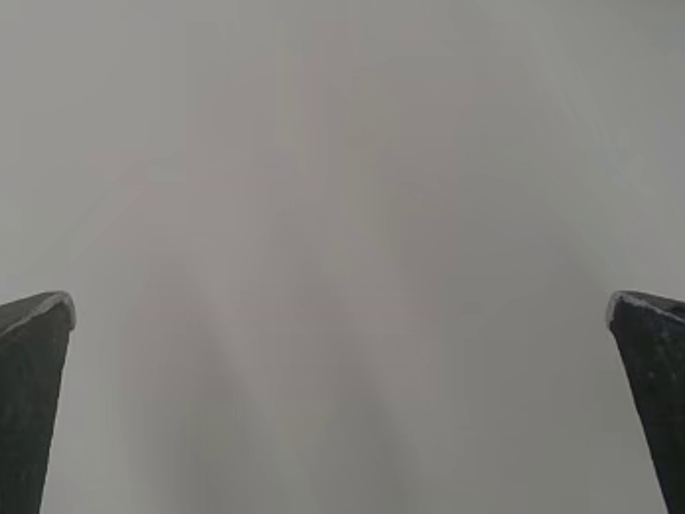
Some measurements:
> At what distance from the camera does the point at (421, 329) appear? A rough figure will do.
~16 centimeters
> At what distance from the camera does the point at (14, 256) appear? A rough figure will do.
~16 centimeters
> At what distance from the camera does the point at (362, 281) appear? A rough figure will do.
~17 centimeters
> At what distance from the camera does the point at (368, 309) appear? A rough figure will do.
~16 centimeters
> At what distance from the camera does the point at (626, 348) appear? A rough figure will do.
~10 centimeters
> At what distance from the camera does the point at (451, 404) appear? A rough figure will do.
~16 centimeters
